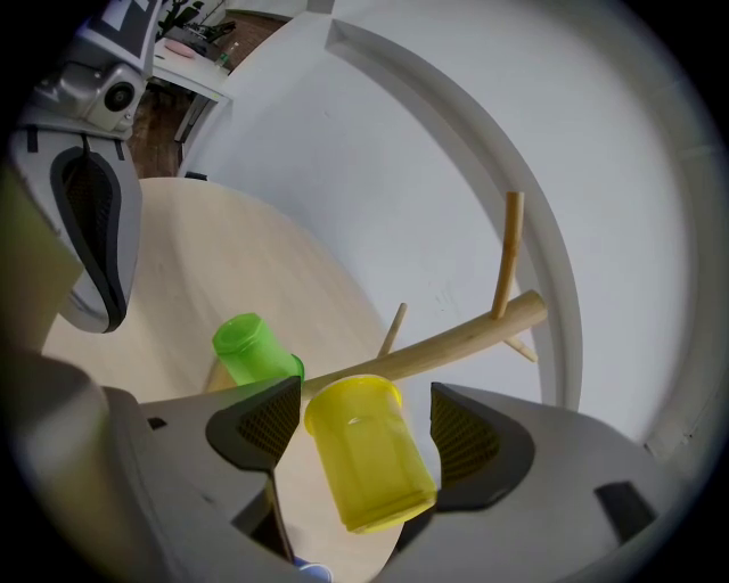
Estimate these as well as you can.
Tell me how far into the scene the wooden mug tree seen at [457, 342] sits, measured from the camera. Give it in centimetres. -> Roughly 9.8 cm from the viewpoint.
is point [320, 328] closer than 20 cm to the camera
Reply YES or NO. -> NO
